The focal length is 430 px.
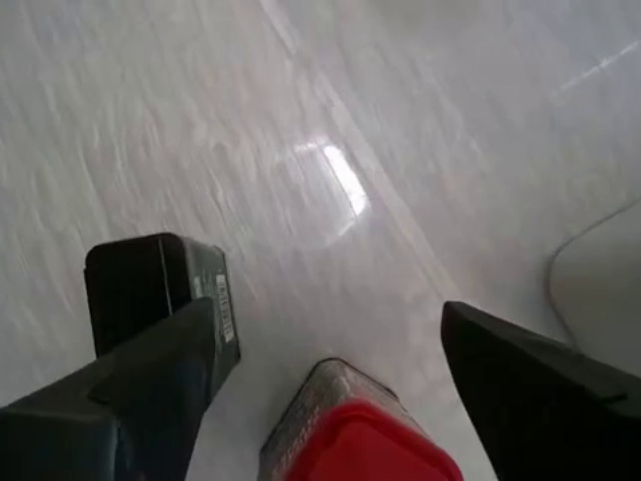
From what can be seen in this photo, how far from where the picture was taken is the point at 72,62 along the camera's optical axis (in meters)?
0.218

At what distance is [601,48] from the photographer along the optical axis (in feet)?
0.753

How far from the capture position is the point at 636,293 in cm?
16.2

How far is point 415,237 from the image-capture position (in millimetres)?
214

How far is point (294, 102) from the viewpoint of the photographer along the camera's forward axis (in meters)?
0.220

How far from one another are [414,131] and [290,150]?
63 millimetres

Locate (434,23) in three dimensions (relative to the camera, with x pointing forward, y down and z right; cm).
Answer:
(22.8, -11.2, 5.9)

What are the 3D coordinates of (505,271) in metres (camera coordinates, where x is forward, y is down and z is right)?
(0.214, 0.015, 0.088)

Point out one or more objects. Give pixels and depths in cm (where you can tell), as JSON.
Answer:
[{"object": "black spice box", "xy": [159, 314]}, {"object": "red spice box", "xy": [359, 434], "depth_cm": 12.5}]

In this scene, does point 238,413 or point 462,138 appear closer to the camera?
point 238,413

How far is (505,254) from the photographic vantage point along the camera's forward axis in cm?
21.5

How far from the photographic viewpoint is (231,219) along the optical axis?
0.212m

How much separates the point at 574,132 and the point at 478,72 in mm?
56

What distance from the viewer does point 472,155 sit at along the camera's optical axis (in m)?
0.220

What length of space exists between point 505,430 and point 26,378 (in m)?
0.214

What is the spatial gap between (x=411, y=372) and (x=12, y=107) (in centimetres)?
24.3
